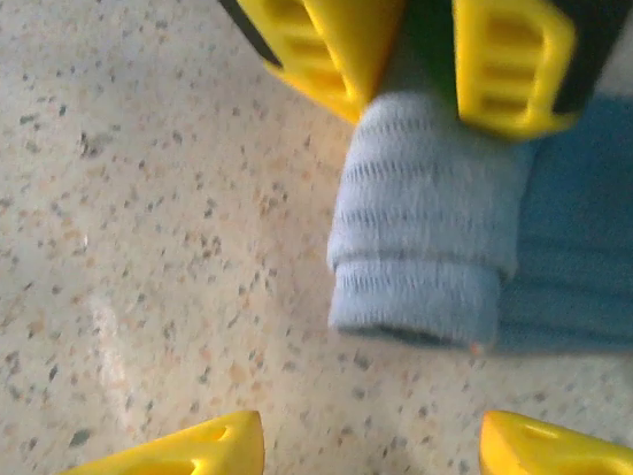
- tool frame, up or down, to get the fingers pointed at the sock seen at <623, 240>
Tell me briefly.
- It's up.
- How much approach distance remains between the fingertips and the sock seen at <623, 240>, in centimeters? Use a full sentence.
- Along the gripper's pointing direction, the sock seen at <623, 240> lies ahead of the fingertips by 5.0cm.
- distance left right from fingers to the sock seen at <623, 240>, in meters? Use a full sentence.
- The left/right gap between the gripper fingers and the sock seen at <623, 240> measures 0.072m to the right.
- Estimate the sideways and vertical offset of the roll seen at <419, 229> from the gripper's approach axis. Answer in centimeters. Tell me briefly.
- Go 1.0cm to the right and 3.7cm up.
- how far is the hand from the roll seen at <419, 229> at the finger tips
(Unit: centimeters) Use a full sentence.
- From the fingertips, the distance to the roll seen at <419, 229> comes to 4.4cm.
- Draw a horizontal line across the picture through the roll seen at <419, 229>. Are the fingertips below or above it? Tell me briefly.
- The fingertips appear below the roll seen at <419, 229> in the picture.
